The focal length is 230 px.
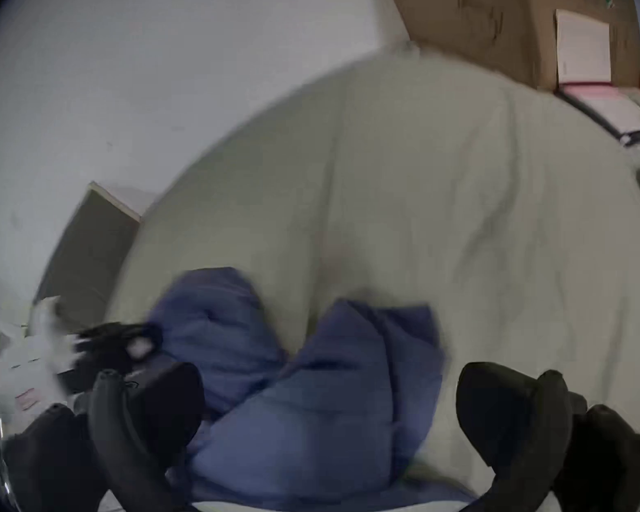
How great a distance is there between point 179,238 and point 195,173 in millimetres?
319

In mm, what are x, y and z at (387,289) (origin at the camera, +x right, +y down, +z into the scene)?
(52, 26, 175)

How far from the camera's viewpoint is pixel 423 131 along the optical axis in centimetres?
23.6

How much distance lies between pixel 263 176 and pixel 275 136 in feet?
0.442

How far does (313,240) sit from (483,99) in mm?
298

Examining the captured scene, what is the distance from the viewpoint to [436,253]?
167 millimetres

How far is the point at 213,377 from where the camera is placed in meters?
0.180

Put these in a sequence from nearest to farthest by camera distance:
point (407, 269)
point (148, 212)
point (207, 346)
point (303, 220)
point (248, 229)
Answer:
point (407, 269) → point (207, 346) → point (303, 220) → point (248, 229) → point (148, 212)

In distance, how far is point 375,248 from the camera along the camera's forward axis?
0.197m

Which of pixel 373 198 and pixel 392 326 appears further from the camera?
pixel 373 198

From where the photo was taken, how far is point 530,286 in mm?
117

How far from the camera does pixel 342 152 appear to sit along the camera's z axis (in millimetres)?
289

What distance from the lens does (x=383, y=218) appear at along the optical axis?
208mm

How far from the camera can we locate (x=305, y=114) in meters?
0.420

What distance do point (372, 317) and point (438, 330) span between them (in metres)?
0.048

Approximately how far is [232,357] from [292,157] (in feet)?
0.983

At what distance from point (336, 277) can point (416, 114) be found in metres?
0.244

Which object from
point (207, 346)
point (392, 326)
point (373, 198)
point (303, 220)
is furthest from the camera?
point (303, 220)

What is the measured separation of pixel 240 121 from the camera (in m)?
0.708

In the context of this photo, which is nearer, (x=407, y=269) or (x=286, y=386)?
(x=286, y=386)

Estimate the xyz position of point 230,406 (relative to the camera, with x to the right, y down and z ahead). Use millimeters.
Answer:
(-80, 132, 167)

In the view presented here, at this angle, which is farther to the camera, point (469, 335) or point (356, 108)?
point (356, 108)

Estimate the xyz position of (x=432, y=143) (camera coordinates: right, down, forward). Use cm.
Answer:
(12.4, -12.7, 22.0)
